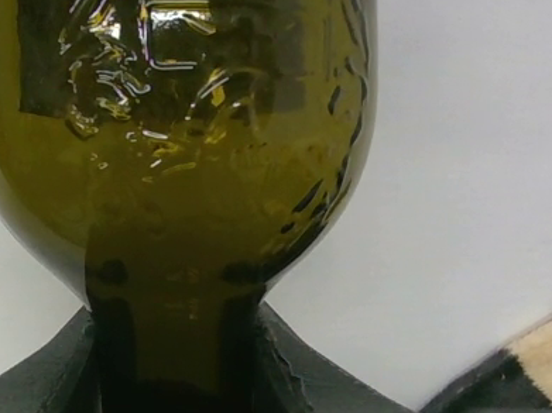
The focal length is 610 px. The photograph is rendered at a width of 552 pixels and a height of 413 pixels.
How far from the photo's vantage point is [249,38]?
9.9 cm

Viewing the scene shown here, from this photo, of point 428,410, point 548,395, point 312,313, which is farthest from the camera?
point 548,395

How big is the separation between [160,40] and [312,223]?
41mm

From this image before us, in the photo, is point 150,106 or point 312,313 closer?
point 150,106

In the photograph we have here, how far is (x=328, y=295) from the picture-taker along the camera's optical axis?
0.799 feet

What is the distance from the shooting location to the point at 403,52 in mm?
258

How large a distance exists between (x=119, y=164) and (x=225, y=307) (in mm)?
32

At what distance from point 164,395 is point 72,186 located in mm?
42

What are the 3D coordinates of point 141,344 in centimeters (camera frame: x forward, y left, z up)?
(10.7, 2.4, -2.5)

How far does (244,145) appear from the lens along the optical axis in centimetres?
9.9

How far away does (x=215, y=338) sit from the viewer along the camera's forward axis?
4.30 inches

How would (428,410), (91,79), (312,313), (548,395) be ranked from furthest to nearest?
(548,395) > (428,410) > (312,313) > (91,79)

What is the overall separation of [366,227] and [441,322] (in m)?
0.06

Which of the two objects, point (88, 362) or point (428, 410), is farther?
point (428, 410)

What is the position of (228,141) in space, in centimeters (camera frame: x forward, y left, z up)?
(9.8, 0.8, 1.0)

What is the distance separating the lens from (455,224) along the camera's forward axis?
27.1 cm

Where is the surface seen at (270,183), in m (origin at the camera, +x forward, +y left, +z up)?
(0.102, 0.001, 0.004)

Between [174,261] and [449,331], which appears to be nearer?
[174,261]

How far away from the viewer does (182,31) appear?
0.314ft

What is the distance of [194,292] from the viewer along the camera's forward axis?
4.15 inches

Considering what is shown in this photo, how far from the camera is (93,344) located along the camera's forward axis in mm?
106

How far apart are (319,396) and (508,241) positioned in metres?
0.22

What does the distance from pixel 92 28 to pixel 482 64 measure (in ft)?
0.71
